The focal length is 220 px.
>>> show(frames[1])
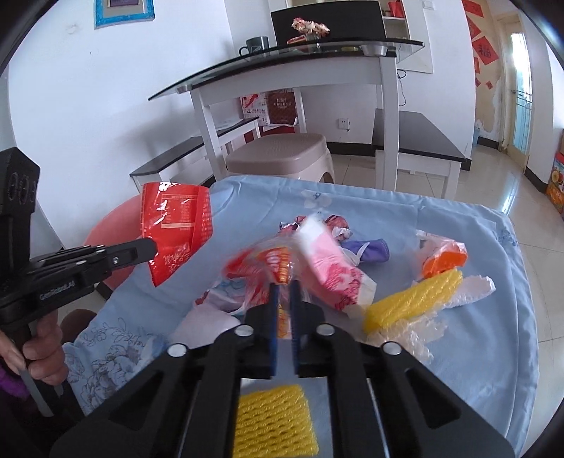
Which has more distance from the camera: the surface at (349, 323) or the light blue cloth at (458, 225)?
The light blue cloth at (458, 225)
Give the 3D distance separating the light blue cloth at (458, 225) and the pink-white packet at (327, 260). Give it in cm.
Approximately 20.6 cm
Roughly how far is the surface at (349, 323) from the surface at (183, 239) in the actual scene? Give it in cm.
Approximately 16.2 cm
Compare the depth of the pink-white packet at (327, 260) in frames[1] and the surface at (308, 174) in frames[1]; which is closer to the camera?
The pink-white packet at (327, 260) in frames[1]
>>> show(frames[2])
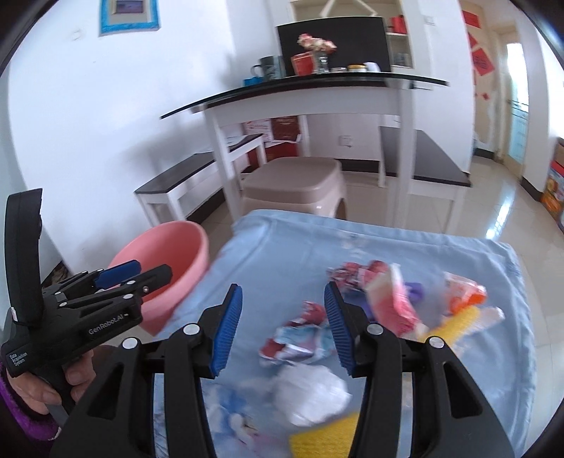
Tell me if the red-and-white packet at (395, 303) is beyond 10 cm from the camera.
Yes
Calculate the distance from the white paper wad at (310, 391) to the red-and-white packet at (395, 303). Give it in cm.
Approximately 11.2 cm
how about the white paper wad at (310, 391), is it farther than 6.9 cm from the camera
Yes
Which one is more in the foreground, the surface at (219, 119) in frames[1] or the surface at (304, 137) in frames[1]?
The surface at (304, 137) in frames[1]
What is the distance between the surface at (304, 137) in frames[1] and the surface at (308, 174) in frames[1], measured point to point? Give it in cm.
Approximately 17.1 cm
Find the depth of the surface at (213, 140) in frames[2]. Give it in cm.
Approximately 67.9 cm
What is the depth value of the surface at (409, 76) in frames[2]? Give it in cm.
Approximately 27.3 cm
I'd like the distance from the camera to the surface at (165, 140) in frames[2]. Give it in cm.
Approximately 106.5 cm
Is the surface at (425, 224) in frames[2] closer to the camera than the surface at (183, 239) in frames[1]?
No
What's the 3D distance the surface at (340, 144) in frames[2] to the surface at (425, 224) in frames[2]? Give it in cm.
Approximately 98.1 cm
